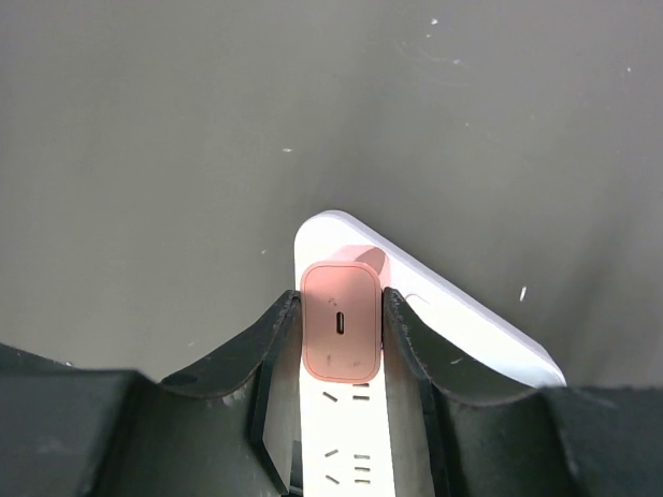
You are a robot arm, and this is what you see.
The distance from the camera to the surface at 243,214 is 205 mm.
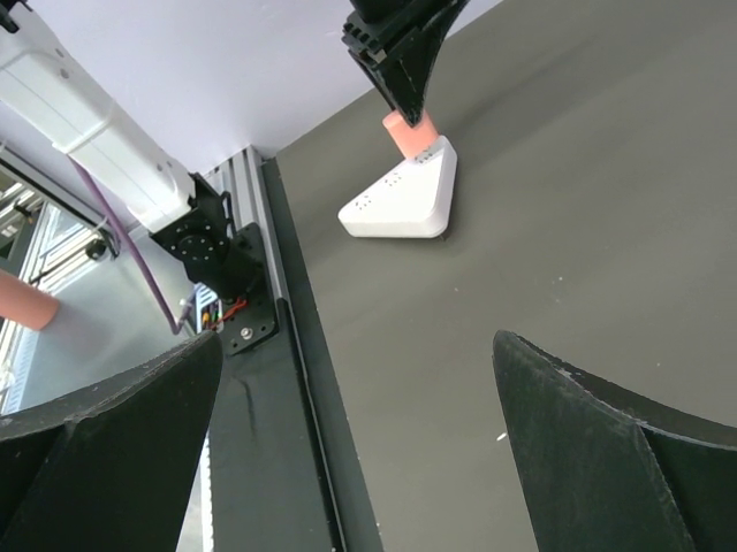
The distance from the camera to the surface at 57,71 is 349 mm.
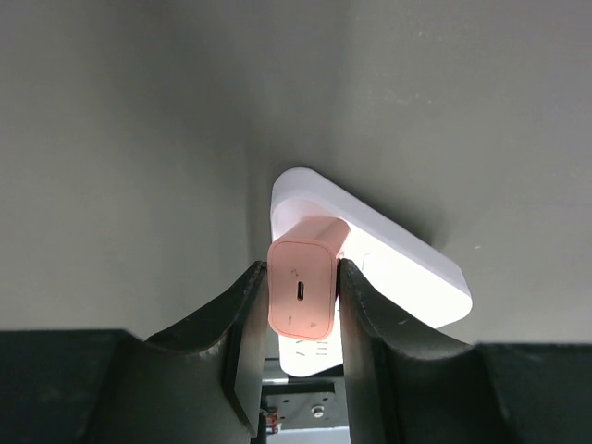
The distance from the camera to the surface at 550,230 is 246 mm.
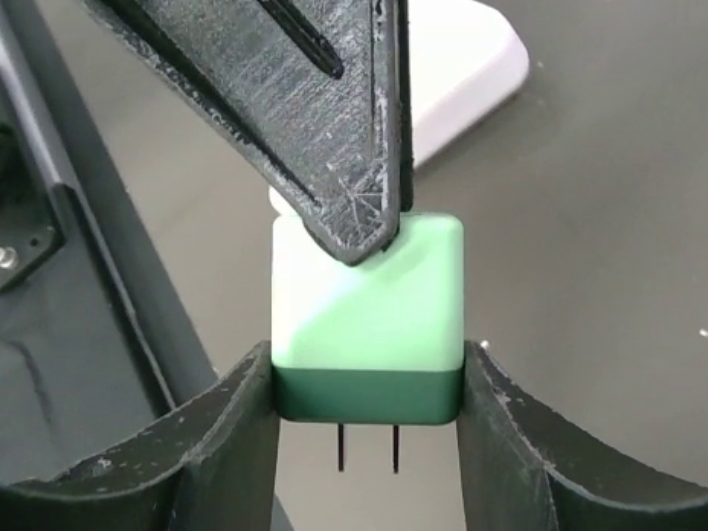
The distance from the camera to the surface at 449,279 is 124 mm.
